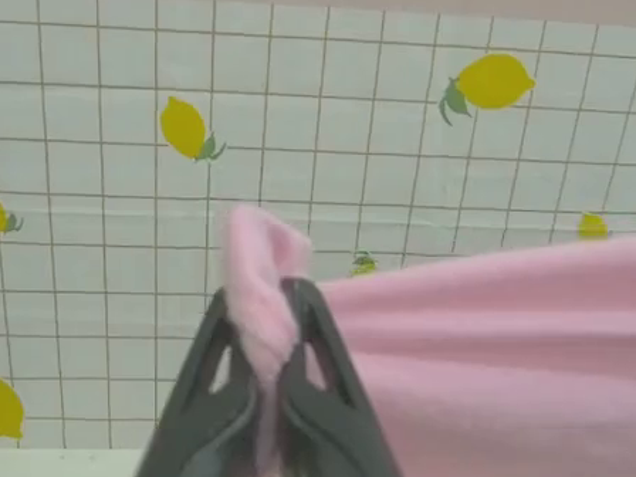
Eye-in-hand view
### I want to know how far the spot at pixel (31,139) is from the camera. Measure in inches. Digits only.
24.1

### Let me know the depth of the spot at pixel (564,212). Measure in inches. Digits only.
28.6

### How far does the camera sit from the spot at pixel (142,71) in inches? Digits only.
24.0

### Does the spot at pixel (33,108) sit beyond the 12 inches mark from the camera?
yes

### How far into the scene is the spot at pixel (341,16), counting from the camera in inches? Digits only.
24.6

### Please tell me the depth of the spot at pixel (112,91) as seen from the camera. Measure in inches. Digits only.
24.1

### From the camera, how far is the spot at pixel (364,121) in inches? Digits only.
26.1

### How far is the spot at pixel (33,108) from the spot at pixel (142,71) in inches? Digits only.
4.1

